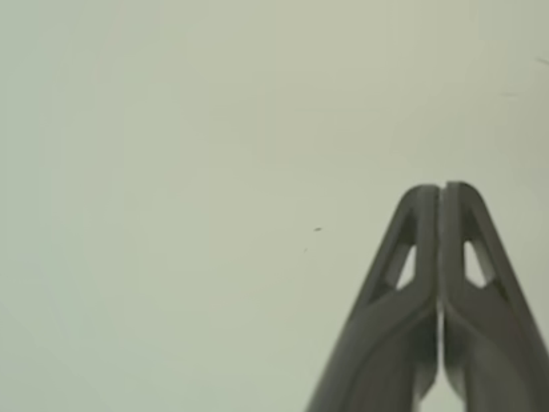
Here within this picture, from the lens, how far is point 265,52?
1.756 ft

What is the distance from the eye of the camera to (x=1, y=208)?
2.048 ft

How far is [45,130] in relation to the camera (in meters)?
0.585

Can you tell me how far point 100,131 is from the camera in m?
0.577

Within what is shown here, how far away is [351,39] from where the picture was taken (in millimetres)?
522

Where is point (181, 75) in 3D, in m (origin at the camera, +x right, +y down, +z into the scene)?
(-0.070, -0.104, 0.550)

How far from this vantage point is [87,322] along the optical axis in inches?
25.77

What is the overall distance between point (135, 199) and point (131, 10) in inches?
6.13

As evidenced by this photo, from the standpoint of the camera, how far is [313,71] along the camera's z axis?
538mm

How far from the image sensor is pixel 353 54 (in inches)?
20.69

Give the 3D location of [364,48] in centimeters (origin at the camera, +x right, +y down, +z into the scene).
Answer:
(7.0, -12.7, 52.2)

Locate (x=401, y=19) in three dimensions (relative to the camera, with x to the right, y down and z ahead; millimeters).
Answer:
(98, -149, 508)

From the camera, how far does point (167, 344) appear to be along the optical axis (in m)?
0.654

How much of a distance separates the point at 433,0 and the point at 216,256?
0.956ft
